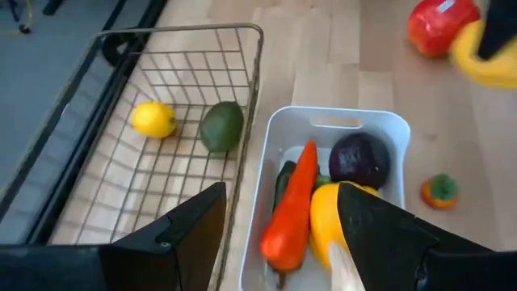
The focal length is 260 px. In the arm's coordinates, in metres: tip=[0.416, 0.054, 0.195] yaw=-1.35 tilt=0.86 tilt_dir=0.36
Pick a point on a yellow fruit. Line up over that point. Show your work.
Yellow fruit: at (328, 222)
Where the gripper would land: (299, 244)
Gap right in the image: about 0.026 m
Gap up in the image: about 0.017 m
Image right, in the arm's axes = (cos(yaw), sin(yaw)) = (cos(-1.35), sin(-1.35)) = (0.219, -0.976)
Image up, in the arm's axes = (-sin(yaw), cos(yaw)) = (0.976, 0.219)
Move = gap right * image right + gap up * image up = 0.026 * (0.219, -0.976) + 0.017 * (0.976, 0.219) = (0.022, -0.022) m
Target = tip + move = (0.416, 0.054) + (0.022, -0.022) = (0.438, 0.032) m
Distance to move = sqrt(0.022^2 + (-0.022)^2) = 0.031 m
Lined up already (within 0.02 m)? 0.031 >= 0.02, so no
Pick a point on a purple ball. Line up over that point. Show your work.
Purple ball: at (360, 158)
Where the gripper would land: (299, 244)
Gap right in the image: about 0.066 m
Gap up in the image: about 0.081 m
Image right, in the arm's axes = (cos(yaw), sin(yaw)) = (cos(-1.35), sin(-1.35)) = (0.219, -0.976)
Image up, in the arm's axes = (-sin(yaw), cos(yaw)) = (0.976, 0.219)
Move = gap right * image right + gap up * image up = 0.066 * (0.219, -0.976) + 0.081 * (0.976, 0.219) = (0.094, -0.047) m
Target = tip + move = (0.416, 0.054) + (0.094, -0.047) = (0.510, 0.007) m
Distance to move = sqrt(0.094^2 + (-0.047)^2) = 0.105 m
Lined up already (within 0.02 m)? 0.105 >= 0.02, so no
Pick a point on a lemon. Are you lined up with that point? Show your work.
Lemon: at (153, 120)
Where the gripper would land: (299, 244)
Gap right in the image: about -0.181 m
Gap up in the image: about 0.164 m
Image right, in the arm's axes = (cos(yaw), sin(yaw)) = (cos(-1.35), sin(-1.35)) = (0.219, -0.976)
Image up, in the arm's axes = (-sin(yaw), cos(yaw)) = (0.976, 0.219)
Move = gap right * image right + gap up * image up = -0.181 * (0.219, -0.976) + 0.164 * (0.976, 0.219) = (0.120, 0.213) m
Target = tip + move = (0.416, 0.054) + (0.120, 0.213) = (0.536, 0.267) m
Distance to move = sqrt(0.120^2 + 0.213^2) = 0.244 m
Lined up (within 0.02 m)? 0.244 >= 0.02, so no
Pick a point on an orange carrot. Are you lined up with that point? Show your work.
Orange carrot: at (295, 205)
Where the gripper would land: (299, 244)
Gap right in the image: about -0.001 m
Gap up in the image: about 0.035 m
Image right, in the arm's axes = (cos(yaw), sin(yaw)) = (cos(-1.35), sin(-1.35)) = (0.219, -0.976)
Image up, in the arm's axes = (-sin(yaw), cos(yaw)) = (0.976, 0.219)
Move = gap right * image right + gap up * image up = -0.001 * (0.219, -0.976) + 0.035 * (0.976, 0.219) = (0.034, 0.009) m
Target = tip + move = (0.416, 0.054) + (0.034, 0.009) = (0.450, 0.063) m
Distance to move = sqrt(0.034^2 + 0.009^2) = 0.035 m
Lined up (within 0.02 m)? 0.035 >= 0.02, so no
